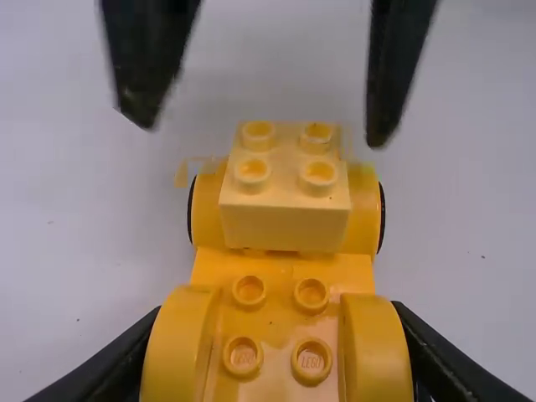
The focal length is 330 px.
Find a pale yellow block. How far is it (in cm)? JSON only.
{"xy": [285, 220], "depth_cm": 8.4}
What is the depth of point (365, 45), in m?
0.215
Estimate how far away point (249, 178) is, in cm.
8.2
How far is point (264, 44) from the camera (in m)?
0.213
